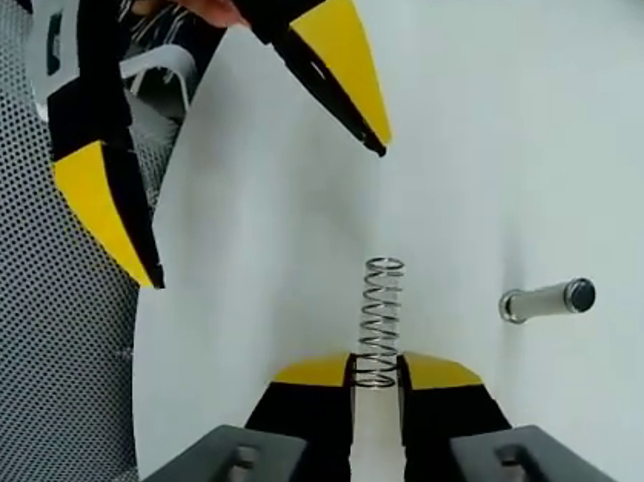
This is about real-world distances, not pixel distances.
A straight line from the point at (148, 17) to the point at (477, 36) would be 74 cm long.
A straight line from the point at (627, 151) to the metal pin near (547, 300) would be 17 cm long.
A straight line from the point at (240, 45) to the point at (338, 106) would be 18 cm long.
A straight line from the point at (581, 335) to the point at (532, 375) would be 4 cm long.
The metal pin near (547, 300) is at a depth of 9 cm.
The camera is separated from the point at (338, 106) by 10 cm.
